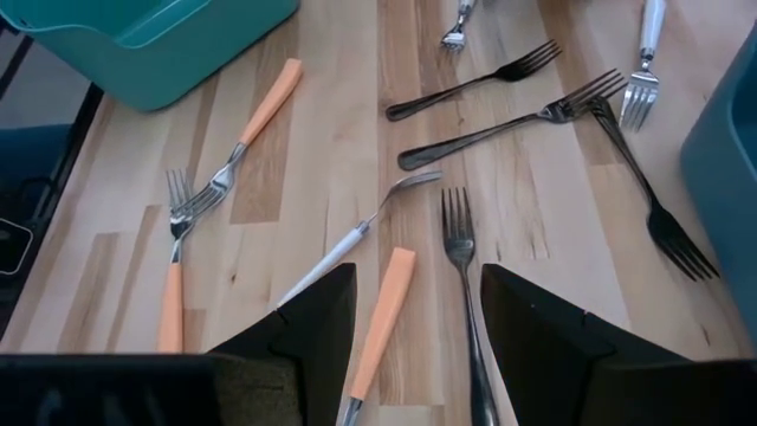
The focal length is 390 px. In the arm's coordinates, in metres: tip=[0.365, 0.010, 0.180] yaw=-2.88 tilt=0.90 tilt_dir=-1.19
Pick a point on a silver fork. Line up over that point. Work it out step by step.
Silver fork: at (461, 266)
Going straight down, the gripper lands at: (438, 373)
Error right in the picture ≈ 0.023 m
Error up in the picture ≈ 0.076 m
Picture right, in the arm's axes = (cos(yaw), sin(yaw)) = (cos(-2.88), sin(-2.88)) = (-0.966, -0.259)
Picture up, in the arm's axes = (-sin(yaw), cos(yaw)) = (0.259, -0.966)
Move = error right × picture right + error up × picture up = 0.023 × (-0.966, -0.259) + 0.076 × (0.259, -0.966) = (-0.003, -0.079) m
Goal = tip + move = (0.365, 0.010) + (-0.003, -0.079) = (0.362, -0.069) m
Distance to move = √((-0.003)² + (-0.079)²) = 0.079 m
Lined up before the move (within 0.02 m)? 0.079 ≥ 0.02, so no
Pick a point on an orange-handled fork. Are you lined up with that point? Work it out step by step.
Orange-handled fork: at (385, 309)
Going straight down, the gripper lands at: (438, 373)
Error right in the picture ≈ -0.035 m
Error up in the picture ≈ 0.043 m
Picture right, in the arm's axes = (cos(yaw), sin(yaw)) = (cos(-2.88), sin(-2.88)) = (-0.966, -0.259)
Picture up, in the arm's axes = (-sin(yaw), cos(yaw)) = (0.259, -0.966)
Move = error right × picture right + error up × picture up = -0.035 × (-0.966, -0.259) + 0.043 × (0.259, -0.966) = (0.045, -0.032) m
Goal = tip + move = (0.365, 0.010) + (0.045, -0.032) = (0.410, -0.022) m
Distance to move = √(0.045² + (-0.032)²) = 0.055 m
Lined up (within 0.02 m)? 0.055 ≥ 0.02, so no
